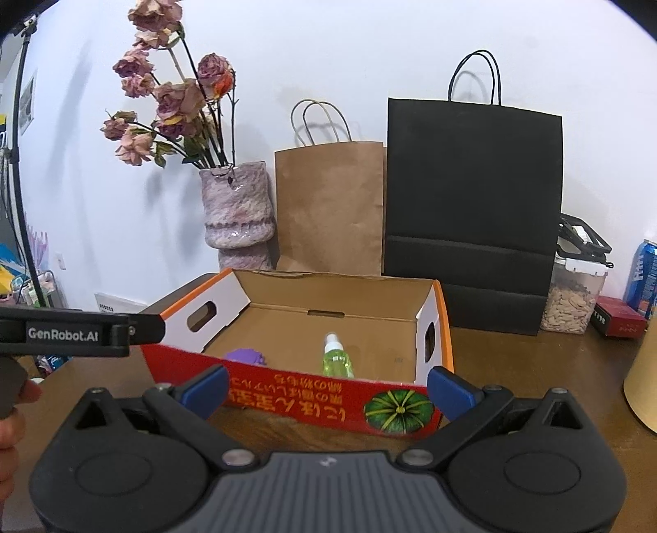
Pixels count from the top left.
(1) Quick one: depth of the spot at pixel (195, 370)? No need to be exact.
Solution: 28 centimetres
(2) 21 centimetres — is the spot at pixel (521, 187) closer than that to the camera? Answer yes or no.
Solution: no
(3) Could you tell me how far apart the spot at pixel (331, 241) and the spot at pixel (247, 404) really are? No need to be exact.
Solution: 30 centimetres
